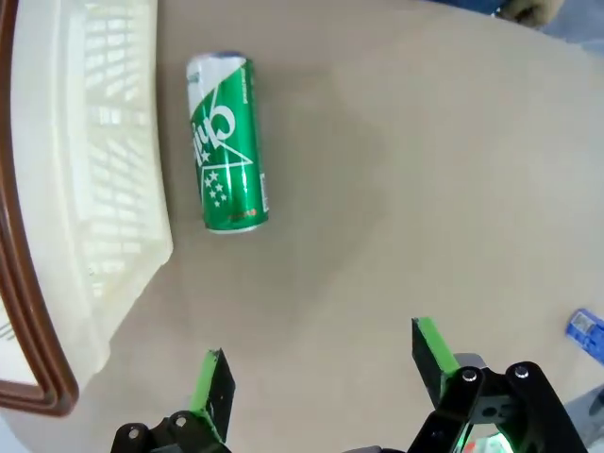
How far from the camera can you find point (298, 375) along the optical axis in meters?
0.36

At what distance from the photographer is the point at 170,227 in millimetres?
294

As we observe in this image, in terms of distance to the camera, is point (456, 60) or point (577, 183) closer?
point (456, 60)

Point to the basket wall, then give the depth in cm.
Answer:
(103, 189), 17.8 cm

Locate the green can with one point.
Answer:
(226, 142)

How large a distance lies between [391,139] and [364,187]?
5.0 cm

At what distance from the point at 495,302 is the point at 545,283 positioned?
86 mm

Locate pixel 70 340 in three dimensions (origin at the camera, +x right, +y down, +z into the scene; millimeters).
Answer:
(-97, 45, 115)

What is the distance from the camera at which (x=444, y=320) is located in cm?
35.6

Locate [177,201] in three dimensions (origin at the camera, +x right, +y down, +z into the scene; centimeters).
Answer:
(-11.0, -2.7, 28.8)

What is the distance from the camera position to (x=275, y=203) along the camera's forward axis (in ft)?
0.98

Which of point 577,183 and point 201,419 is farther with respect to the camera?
point 577,183

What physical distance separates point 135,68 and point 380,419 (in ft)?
1.53

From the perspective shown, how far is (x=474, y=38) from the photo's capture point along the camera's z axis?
10.62 inches

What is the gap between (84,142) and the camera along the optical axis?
0.15 m

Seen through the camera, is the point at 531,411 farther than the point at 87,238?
No

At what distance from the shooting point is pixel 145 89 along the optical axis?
239mm

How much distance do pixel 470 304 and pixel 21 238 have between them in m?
0.40

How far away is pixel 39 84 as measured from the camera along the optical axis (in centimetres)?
9.7
